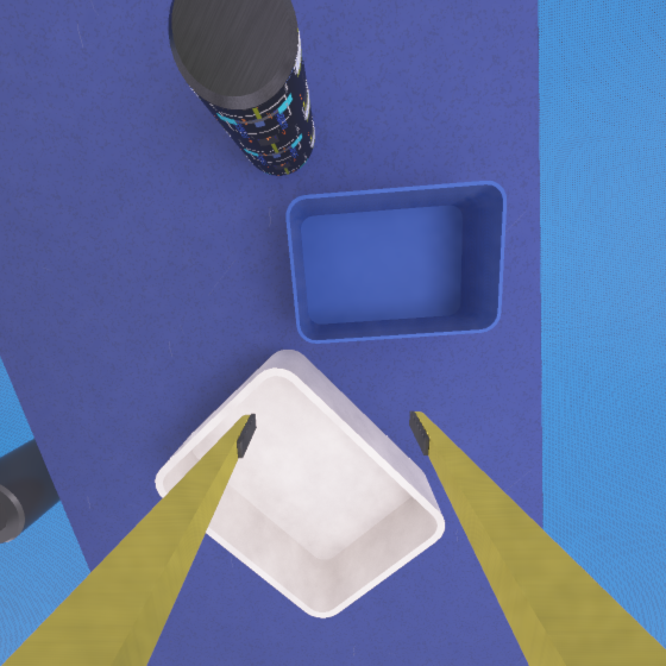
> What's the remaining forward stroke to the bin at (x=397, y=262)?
19.7 centimeters
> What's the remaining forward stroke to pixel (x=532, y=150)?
20.0 centimeters
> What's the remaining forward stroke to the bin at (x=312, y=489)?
19.3 centimeters
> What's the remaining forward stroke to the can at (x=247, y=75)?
8.2 centimeters
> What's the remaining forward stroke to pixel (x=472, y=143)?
20.1 centimeters
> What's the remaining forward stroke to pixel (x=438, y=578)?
19.0 centimeters
